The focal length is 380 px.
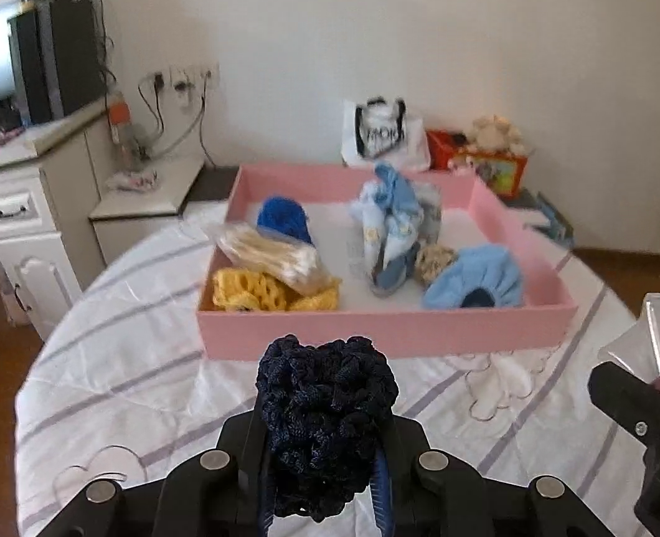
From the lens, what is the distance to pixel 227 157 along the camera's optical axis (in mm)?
1420

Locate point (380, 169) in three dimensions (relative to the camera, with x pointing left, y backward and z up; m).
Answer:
(-0.052, -0.387, 0.101)

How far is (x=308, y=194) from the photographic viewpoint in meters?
0.474

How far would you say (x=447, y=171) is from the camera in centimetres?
124.0

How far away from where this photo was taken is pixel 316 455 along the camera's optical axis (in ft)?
0.262

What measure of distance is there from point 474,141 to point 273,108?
758mm

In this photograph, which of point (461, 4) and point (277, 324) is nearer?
point (277, 324)

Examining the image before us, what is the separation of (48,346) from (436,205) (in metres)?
0.394

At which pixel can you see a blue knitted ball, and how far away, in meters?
(284, 219), 0.360 meters

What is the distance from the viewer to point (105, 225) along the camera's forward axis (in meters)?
1.095

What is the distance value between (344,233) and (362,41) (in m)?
1.096

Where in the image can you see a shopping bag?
[383,132]

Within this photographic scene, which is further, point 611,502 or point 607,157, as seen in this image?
point 607,157

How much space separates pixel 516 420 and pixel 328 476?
216mm

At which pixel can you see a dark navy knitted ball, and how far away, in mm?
(324, 413), 88 mm

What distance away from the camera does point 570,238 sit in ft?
4.424

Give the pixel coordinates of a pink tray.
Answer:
(380, 336)

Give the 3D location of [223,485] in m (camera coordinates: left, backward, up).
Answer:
(0.022, -0.068, -0.044)

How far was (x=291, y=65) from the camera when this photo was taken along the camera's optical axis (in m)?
1.238

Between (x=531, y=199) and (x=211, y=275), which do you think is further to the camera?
(x=531, y=199)

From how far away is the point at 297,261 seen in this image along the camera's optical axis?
0.900ft
